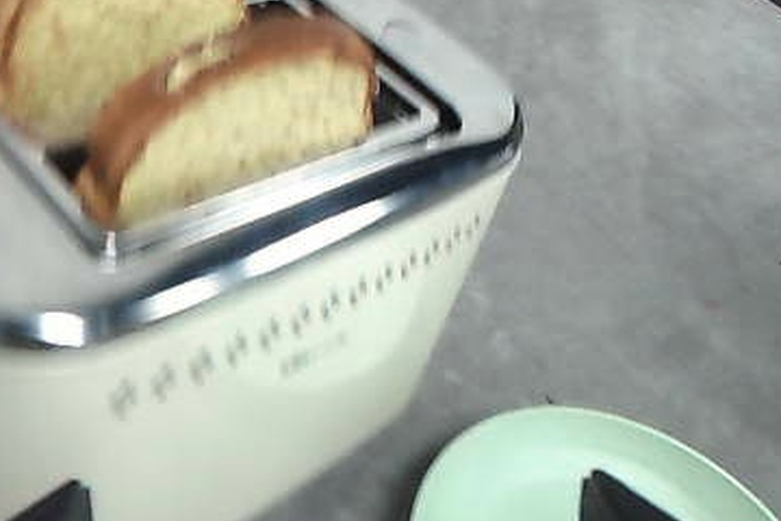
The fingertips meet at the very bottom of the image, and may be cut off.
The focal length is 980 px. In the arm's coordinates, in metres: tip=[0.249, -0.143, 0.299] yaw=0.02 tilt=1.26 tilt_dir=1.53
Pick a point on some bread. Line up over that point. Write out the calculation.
Bread: pixel (113, 14)
Spot straight below the gripper: below the image
Offset right in the image ≈ -0.068 m
Offset up in the image ≈ 0.236 m
Image right, in the arm's axes = (cos(yaw), sin(yaw)) = (cos(0.02), sin(0.02)) = (1.000, 0.020)
Image up, in the arm's axes = (-sin(yaw), cos(yaw)) = (-0.020, 1.000)
Move = offset right × image right + offset up × image up = -0.068 × (1.000, 0.020) + 0.236 × (-0.020, 1.000) = (-0.073, 0.235) m
New position = tip + move = (0.249, -0.143) + (-0.073, 0.235) = (0.176, 0.092) m
Length of the move = √((-0.073)² + 0.235²) = 0.246 m
Lined up before moving (within 0.02 m)? 0.246 ≥ 0.02, so no
